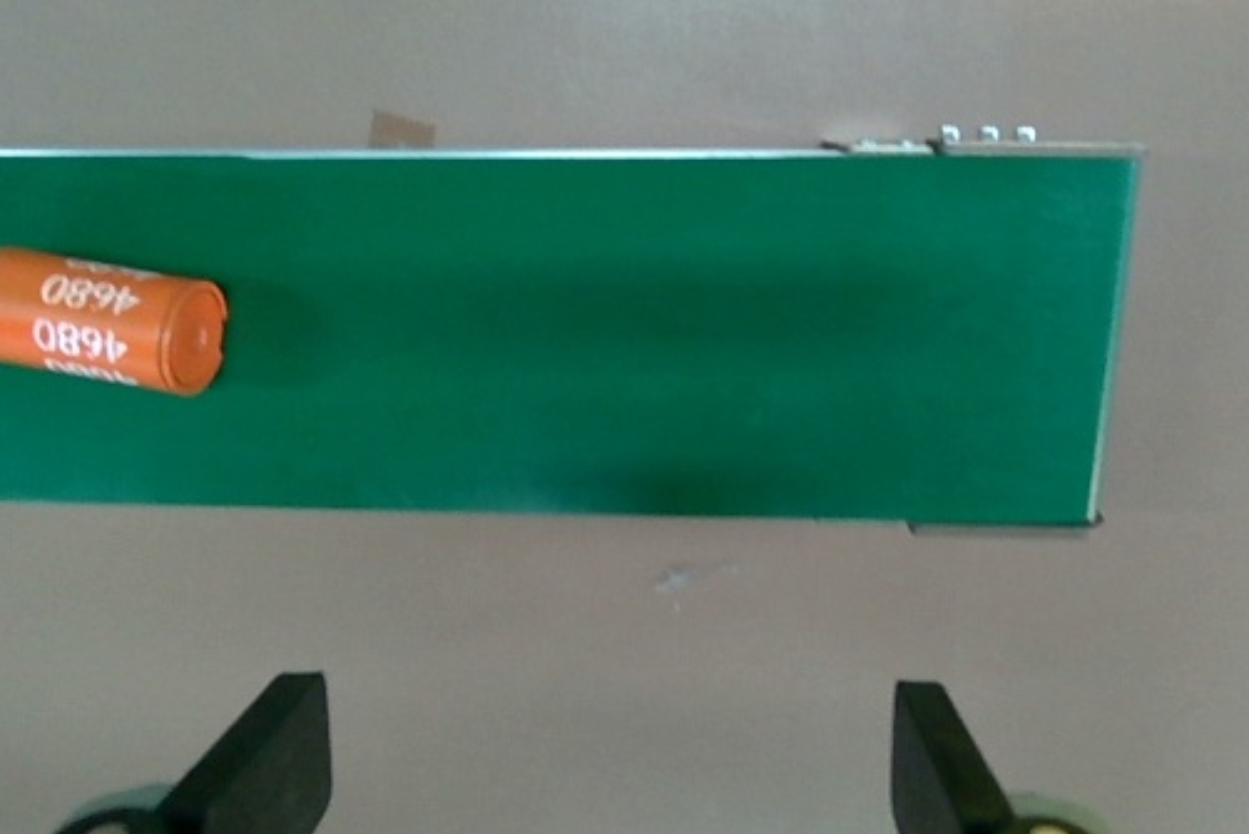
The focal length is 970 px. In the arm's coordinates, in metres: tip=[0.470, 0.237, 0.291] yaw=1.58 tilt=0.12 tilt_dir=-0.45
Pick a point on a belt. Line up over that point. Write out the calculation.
Belt: pixel (628, 327)
Where the gripper would land: (681, 374)
Gap right in the image ≈ -0.021 m
Gap up in the image ≈ 0.019 m
Image right, in the arm's axes = (cos(yaw), sin(yaw)) = (cos(1.58), sin(1.58)) = (-0.009, 1.000)
Image up, in the arm's axes = (-sin(yaw), cos(yaw)) = (-1.000, -0.009)
Move = gap right × image right + gap up × image up = -0.021 × (-0.009, 1.000) + 0.019 × (-1.000, -0.009) = (-0.019, -0.021) m
Target = tip + move = (0.470, 0.237) + (-0.019, -0.021) = (0.451, 0.216) m
Distance to move = √((-0.019)² + (-0.021)²) = 0.028 m
Lined up before moving (within 0.02 m)? 0.028 ≥ 0.02, so no
